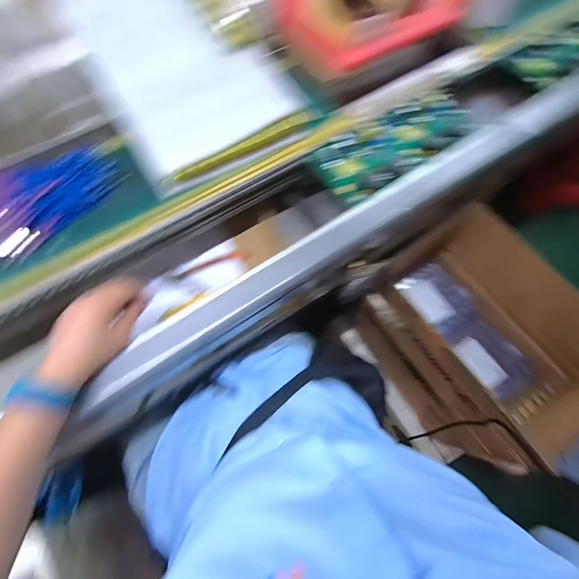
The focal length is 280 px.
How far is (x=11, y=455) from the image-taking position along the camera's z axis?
0.252 metres

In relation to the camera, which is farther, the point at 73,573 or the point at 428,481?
the point at 73,573

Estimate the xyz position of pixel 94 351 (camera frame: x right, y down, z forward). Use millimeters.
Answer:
(-209, 67, 305)

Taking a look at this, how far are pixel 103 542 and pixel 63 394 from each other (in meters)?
0.482

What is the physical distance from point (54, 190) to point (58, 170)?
0.104 feet

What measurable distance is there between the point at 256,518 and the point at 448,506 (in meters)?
0.134

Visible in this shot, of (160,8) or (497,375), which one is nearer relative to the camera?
(160,8)

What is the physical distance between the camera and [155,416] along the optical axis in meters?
0.456

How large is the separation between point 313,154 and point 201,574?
48.1 cm

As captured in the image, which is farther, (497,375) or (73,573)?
(497,375)

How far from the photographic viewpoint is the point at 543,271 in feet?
1.788

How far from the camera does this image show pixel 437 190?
1.409 feet

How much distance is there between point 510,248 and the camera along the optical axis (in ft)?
1.916

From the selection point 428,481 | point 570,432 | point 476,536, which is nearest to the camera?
point 476,536

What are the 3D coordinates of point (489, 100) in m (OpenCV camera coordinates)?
(0.413, -0.390, 0.586)

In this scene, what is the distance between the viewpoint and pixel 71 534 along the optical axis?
49.7 cm

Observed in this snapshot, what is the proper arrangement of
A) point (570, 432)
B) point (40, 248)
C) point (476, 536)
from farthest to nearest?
point (570, 432) > point (40, 248) > point (476, 536)

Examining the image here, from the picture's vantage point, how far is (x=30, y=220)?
0.374 m

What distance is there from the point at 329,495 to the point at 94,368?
0.877ft

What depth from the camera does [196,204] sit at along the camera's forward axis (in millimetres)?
427

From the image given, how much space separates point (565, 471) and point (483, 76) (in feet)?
2.918

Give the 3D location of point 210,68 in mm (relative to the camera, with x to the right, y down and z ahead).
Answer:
(-134, -374, 481)

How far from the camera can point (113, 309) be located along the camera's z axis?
328mm
